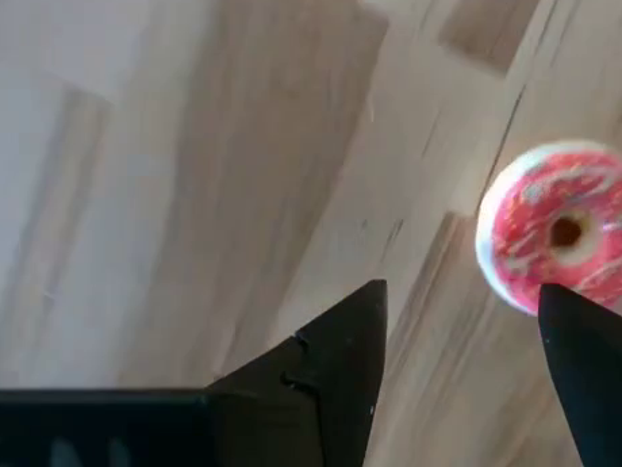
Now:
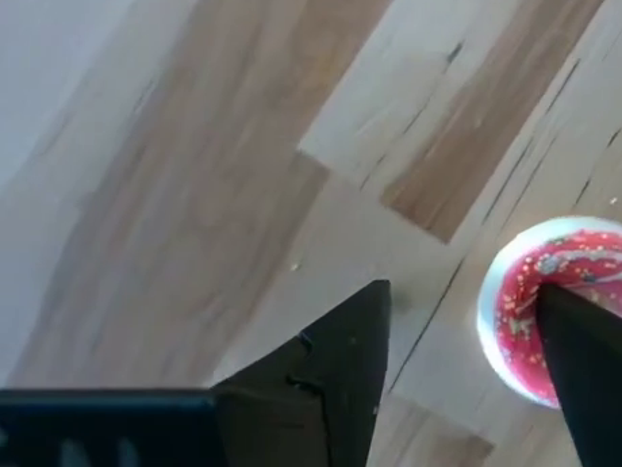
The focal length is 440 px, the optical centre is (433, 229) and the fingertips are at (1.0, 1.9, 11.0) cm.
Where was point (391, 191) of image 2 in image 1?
[451, 25]
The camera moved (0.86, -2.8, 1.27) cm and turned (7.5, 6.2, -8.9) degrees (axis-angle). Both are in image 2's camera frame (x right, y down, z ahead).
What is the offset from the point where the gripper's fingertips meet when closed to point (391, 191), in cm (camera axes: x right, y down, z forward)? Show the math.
Same point in image 1: (451, 25)
Lens distortion: small
With the camera's turn undone = (451, 25) rotated by (-7.5, -6.2, 8.9) degrees = (429, 93)
Shift in y = 93 - 191 = -98 px
Pixels from centre = 93 - 229 = -136 px
Depth = (focal length × move down - pixels from centre × move ahead) / shift = (440 × (-2.8) - (-136) × 1.27) / (-98) = (-1232 - (-172.72)) / (-98) = -1059.28 / (-98) = 10.8 cm
Right of the camera = (x - centre x) × depth / focal length = (391 - 433) × 10.8 / 440 = -1.0 cm
Down from the camera = (y - centre y) × depth / focal length = (191 - 229) × 10.8 / 440 = -0.9 cm
From the fingertips = (right, down, depth) - fingertips = (-1.0, -0.9, 10.8) - (1.0, 1.9, 11.0) = (-2.0, -2.8, -0.2) cm
Between the fingers? no
